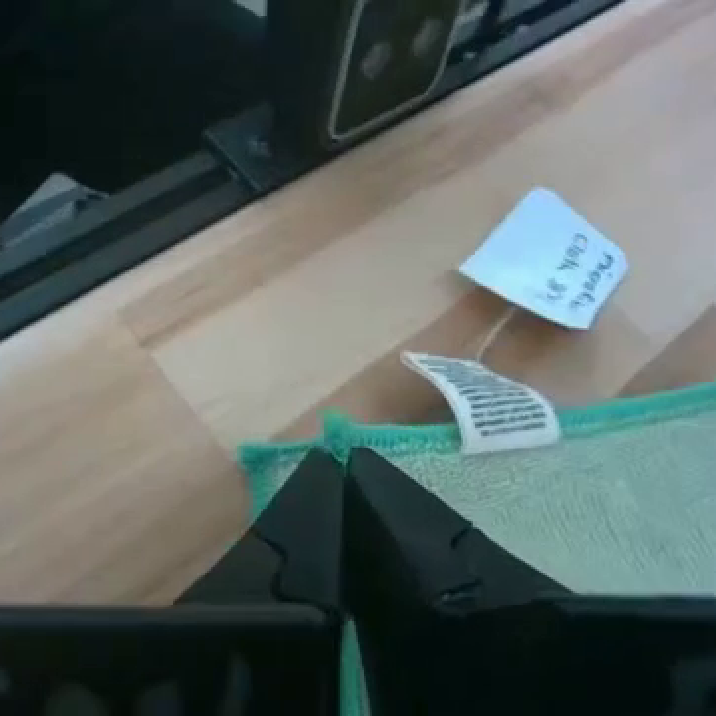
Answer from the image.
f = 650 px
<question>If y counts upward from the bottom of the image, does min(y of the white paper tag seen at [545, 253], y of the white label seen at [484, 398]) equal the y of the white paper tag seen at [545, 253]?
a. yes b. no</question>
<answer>b.</answer>
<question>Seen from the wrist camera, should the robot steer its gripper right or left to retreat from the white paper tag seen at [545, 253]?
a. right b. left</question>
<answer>b.</answer>
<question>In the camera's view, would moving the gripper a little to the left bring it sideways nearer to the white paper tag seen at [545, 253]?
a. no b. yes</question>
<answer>a.</answer>
